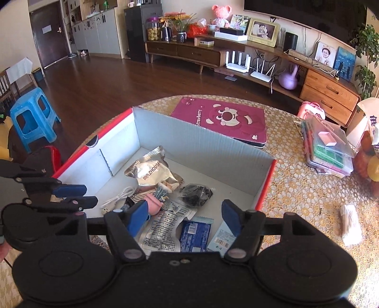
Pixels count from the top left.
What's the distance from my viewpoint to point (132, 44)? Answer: 213.9 cm
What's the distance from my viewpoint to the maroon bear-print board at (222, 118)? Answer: 44.4 cm
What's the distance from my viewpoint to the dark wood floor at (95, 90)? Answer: 178.2 cm
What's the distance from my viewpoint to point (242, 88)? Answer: 162.5 cm
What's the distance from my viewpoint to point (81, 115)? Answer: 143.4 cm
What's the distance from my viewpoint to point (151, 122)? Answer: 33.0 cm
